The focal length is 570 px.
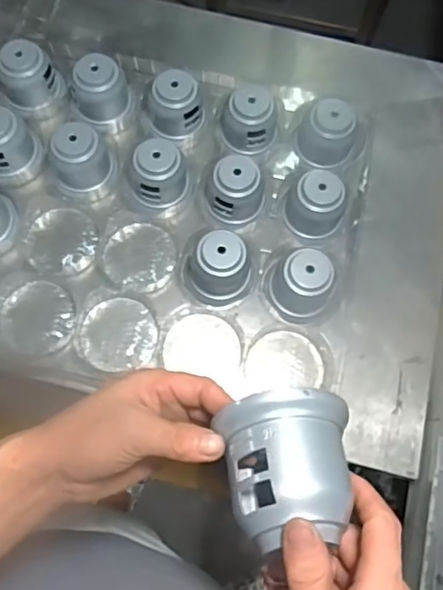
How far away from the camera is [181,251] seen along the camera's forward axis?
0.748 m

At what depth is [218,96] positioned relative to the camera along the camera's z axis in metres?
0.817

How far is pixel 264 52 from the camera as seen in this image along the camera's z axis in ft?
2.895

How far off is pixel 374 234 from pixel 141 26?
0.492 m

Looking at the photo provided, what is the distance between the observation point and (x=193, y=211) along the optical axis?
0.771 metres

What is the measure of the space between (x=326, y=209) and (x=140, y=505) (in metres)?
1.012

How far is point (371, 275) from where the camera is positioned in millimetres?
747

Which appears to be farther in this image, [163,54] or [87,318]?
[163,54]

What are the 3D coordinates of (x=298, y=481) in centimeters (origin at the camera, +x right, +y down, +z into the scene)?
(4.5, 10.9, 33.9)

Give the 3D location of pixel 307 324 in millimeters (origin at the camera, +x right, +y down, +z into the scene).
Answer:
(110, 38, 734)

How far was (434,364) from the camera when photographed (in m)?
0.732

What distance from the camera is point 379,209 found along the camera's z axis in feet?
2.511

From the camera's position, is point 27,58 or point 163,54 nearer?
point 27,58

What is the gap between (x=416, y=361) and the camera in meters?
0.735

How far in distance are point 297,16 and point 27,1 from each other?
1.192m

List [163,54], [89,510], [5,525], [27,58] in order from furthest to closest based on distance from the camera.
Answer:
[163,54], [27,58], [89,510], [5,525]

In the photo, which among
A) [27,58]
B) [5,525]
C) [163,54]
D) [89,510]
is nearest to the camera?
[5,525]

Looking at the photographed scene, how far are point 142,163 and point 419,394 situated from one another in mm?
455

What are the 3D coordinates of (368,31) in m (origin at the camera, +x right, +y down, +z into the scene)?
(0.447, -0.799, 1.690)

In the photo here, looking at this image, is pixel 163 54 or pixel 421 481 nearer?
pixel 421 481

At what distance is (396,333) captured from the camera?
2.428ft

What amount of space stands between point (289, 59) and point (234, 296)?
0.411 meters

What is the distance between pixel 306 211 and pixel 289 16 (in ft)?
4.453
